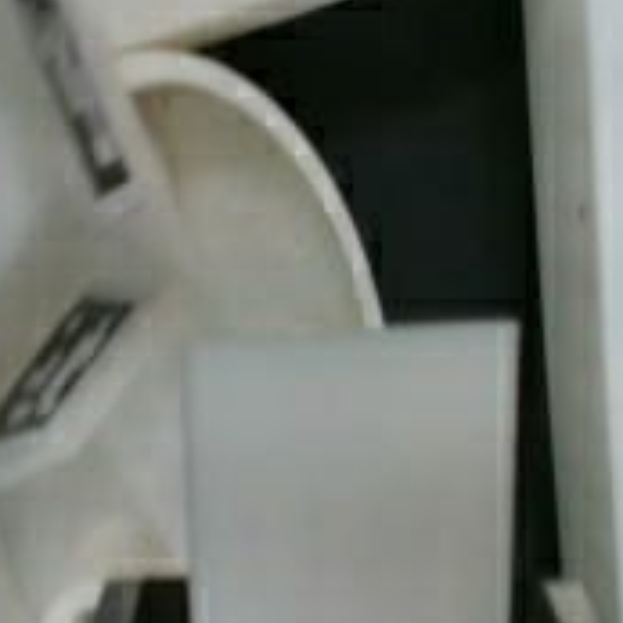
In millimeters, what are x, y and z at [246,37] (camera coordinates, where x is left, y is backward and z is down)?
(16, -144, -39)

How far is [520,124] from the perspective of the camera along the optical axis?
151 mm

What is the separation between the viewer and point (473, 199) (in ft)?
0.50

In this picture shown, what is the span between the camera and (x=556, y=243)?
0.472ft

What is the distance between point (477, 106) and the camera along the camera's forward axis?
0.15 meters

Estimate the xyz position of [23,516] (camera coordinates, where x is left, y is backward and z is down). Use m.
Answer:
(0.076, -0.149, 0.031)

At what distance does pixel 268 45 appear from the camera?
0.473 feet

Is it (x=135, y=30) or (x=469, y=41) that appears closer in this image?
(x=135, y=30)

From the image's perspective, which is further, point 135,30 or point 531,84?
point 531,84

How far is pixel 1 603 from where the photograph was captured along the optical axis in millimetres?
145

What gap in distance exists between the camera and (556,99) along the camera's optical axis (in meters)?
0.14

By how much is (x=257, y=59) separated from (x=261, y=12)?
23 mm

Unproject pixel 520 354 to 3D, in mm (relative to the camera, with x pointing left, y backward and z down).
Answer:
(-57, -158, 7)

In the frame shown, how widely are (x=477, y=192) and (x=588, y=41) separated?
0.04 m

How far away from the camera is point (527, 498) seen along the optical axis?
162 mm

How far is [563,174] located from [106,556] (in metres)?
0.13

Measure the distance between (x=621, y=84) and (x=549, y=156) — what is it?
23 millimetres

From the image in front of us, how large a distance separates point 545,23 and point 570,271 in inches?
1.33

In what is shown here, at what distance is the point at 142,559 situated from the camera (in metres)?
0.15

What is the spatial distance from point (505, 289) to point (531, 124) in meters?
0.03
